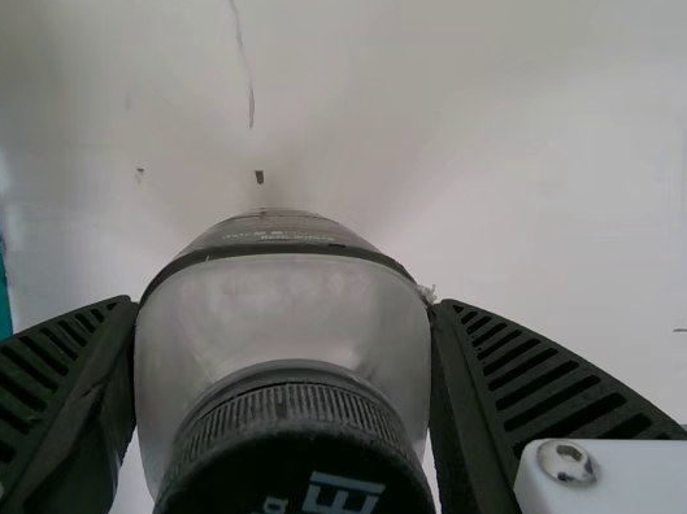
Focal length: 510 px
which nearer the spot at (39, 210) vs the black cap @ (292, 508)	black cap @ (292, 508)
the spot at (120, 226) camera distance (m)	0.25
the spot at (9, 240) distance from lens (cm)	24
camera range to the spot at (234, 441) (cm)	7
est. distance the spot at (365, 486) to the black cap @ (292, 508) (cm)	1
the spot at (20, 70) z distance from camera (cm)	23
